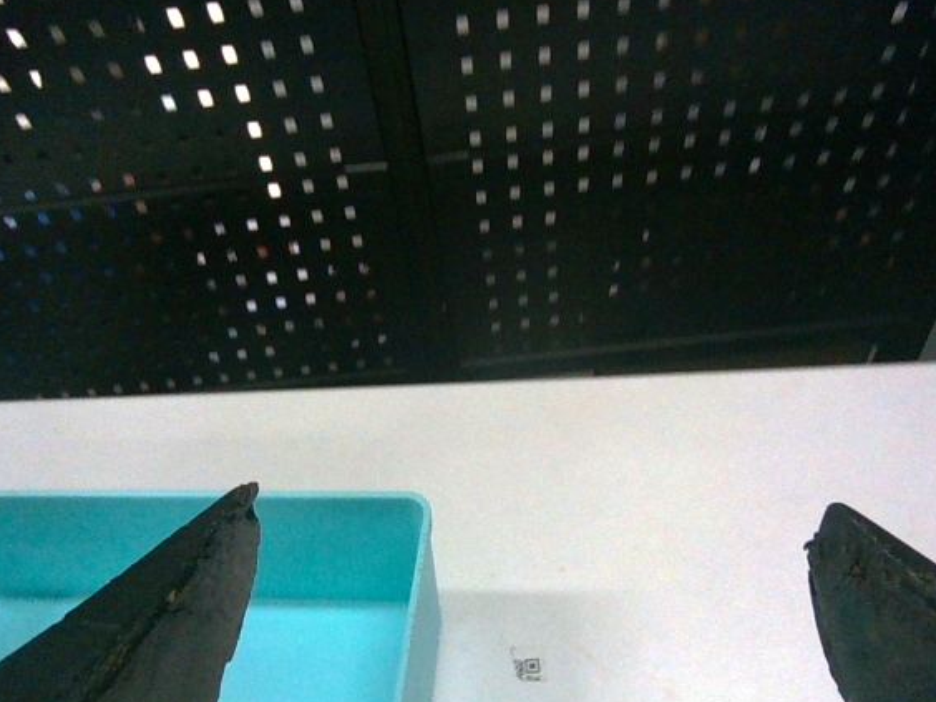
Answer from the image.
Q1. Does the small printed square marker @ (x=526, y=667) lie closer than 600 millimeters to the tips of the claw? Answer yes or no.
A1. Yes.

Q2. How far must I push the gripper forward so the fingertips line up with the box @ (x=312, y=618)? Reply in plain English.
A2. The box @ (x=312, y=618): 193 millimeters.

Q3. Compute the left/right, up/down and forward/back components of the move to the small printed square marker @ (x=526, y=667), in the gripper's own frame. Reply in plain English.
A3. Shift 17 millimeters right, 261 millimeters down and 159 millimeters forward.

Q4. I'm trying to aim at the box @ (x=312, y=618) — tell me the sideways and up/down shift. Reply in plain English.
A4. You'd go 111 millimeters left and 265 millimeters down.

